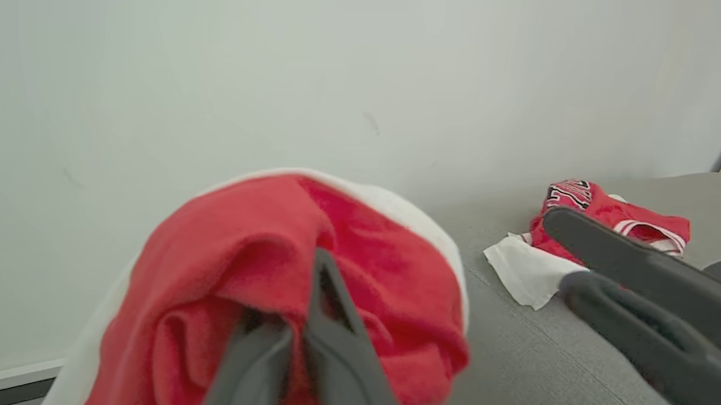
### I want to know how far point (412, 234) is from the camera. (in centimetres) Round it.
12

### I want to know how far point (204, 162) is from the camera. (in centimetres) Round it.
61

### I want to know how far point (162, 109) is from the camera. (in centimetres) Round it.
54

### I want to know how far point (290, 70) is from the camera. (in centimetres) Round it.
62

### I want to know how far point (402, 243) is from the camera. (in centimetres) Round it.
12

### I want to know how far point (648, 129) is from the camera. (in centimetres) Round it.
125

